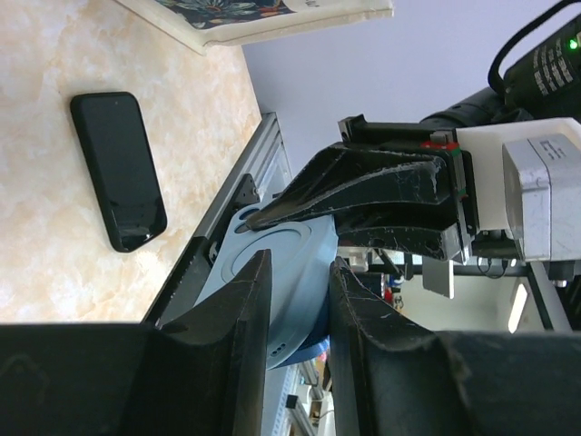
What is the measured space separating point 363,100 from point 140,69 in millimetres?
461

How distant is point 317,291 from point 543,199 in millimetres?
90

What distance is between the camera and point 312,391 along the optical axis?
0.959 metres

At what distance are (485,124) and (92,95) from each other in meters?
0.317

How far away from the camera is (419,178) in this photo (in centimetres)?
17.6

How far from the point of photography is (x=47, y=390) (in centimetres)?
3.0

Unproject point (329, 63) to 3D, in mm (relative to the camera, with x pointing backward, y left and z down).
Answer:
(-683, -66, -300)

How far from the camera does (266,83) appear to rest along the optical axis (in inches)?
29.05

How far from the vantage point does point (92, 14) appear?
0.323 m

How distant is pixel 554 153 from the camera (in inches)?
5.28

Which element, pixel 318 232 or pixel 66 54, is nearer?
pixel 318 232

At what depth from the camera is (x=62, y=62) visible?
0.293m

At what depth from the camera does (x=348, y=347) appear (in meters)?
0.072

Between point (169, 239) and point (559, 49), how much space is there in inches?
15.60

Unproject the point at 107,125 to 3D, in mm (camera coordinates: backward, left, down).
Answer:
(-326, 174, -86)

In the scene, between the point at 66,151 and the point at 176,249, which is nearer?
the point at 66,151

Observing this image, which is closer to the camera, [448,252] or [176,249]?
[448,252]

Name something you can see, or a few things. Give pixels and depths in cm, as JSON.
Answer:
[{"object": "black phone", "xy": [118, 168], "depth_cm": 33.9}]
